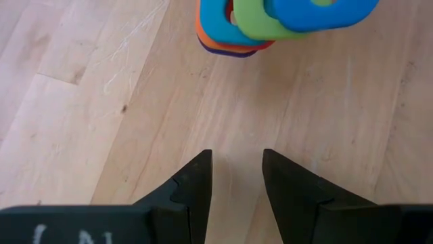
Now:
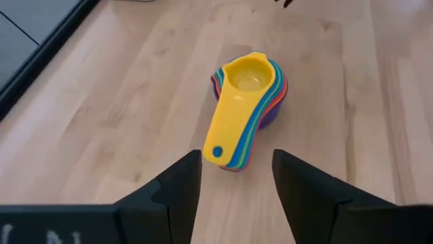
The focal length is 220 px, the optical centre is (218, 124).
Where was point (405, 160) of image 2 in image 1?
out of view
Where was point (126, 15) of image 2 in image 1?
out of view
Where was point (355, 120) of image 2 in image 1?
out of view
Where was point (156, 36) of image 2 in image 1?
out of view
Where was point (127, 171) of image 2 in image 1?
[64, 66]
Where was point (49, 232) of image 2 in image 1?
on the gripper
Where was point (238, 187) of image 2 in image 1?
[244, 97]
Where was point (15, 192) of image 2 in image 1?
out of view
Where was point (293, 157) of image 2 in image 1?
on the gripper
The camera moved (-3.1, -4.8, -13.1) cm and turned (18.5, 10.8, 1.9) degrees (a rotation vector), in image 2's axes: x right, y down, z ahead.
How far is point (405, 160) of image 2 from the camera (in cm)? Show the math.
Match in image 1: out of view, so can't triangulate
Estimated depth ~ 24.5 cm
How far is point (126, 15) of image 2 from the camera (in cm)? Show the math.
Match in image 1: out of view, so can't triangulate
Estimated depth ~ 43.6 cm
